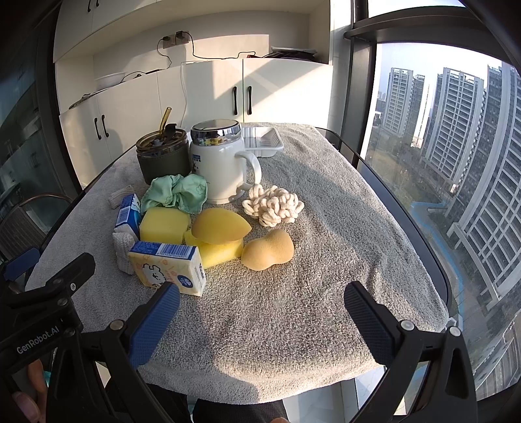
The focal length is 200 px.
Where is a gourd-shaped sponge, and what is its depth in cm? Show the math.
Position in the image: (269, 249)
Edge pixels: (242, 263), (292, 240)
Span in the image = sqrt((292 - 242)^2 + (263 - 240)^2) = 55 px
Actual span ≈ 5.9 cm
Distance = focal length * actual span / span in the image = 200 * 5.9 / 55 = 21.5 cm
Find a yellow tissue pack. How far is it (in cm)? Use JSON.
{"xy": [169, 267], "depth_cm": 16.9}
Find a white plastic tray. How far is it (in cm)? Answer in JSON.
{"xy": [262, 140], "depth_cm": 54.4}
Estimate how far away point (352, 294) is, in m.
0.094
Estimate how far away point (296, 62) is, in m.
0.613
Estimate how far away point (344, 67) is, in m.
0.599
